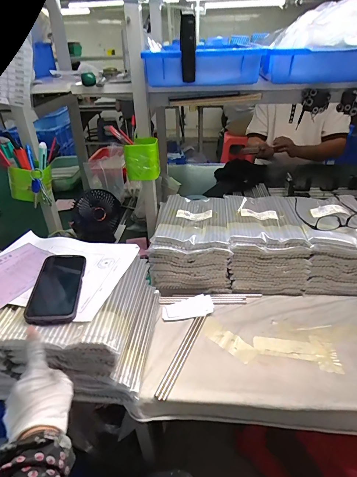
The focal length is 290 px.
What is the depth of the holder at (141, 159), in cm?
68.0
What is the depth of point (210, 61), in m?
0.541
